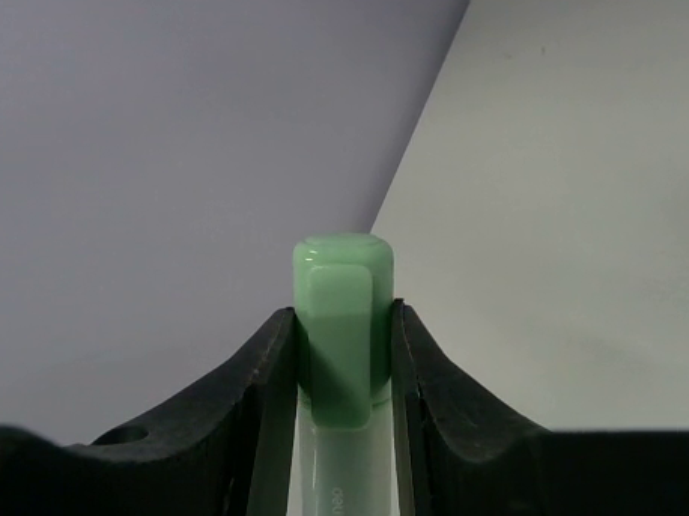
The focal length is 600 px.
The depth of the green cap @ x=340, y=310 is 0.135 m.
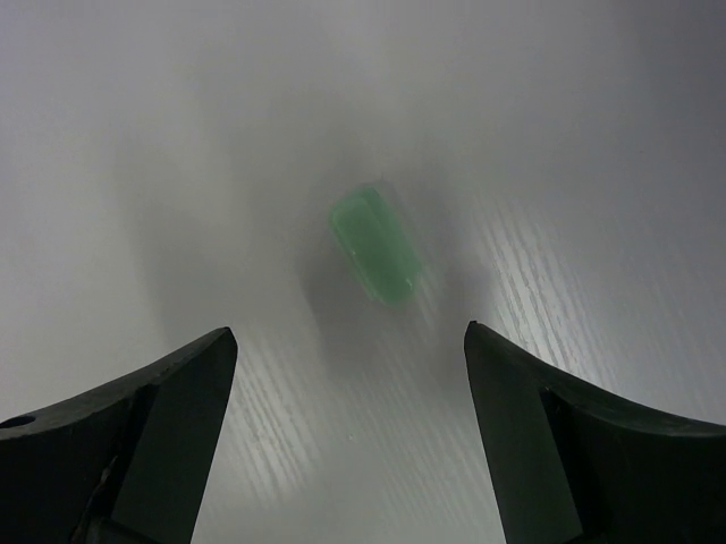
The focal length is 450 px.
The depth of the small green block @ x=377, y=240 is 0.165 m.
